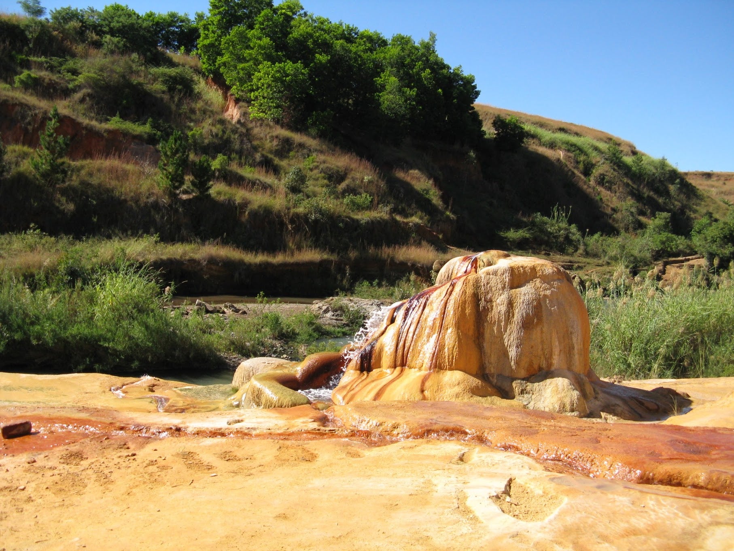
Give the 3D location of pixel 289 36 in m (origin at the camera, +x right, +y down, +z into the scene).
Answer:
(-3.37, -10.42, 28.05)

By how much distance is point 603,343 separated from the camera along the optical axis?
31.2 feet

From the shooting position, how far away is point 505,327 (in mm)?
6094

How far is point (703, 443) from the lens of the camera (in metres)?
4.22

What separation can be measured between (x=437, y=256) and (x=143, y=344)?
15414mm

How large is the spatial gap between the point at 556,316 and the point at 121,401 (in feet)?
14.0

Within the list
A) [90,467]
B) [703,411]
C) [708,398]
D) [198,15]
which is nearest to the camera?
[90,467]

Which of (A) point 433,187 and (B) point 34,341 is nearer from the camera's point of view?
(B) point 34,341

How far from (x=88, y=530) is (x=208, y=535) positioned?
2.15 feet

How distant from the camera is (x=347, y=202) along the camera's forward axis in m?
24.5

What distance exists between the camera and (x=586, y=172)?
145ft

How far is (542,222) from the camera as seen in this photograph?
32844mm

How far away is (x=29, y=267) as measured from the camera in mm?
13898

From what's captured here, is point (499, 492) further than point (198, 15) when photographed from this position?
No

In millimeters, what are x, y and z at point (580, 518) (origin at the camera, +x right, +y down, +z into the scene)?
(1035, 1174, 3105)

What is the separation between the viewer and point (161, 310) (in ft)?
33.9

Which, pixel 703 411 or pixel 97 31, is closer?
pixel 703 411

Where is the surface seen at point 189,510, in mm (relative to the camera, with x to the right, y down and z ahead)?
(-935, 1232, 3373)

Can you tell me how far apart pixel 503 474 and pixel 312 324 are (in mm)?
9481

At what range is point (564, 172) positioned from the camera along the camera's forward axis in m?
41.4

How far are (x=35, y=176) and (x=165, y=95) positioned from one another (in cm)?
930

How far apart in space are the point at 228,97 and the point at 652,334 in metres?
24.8

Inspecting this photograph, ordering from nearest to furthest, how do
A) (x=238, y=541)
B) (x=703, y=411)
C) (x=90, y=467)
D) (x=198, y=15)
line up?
(x=238, y=541) < (x=90, y=467) < (x=703, y=411) < (x=198, y=15)
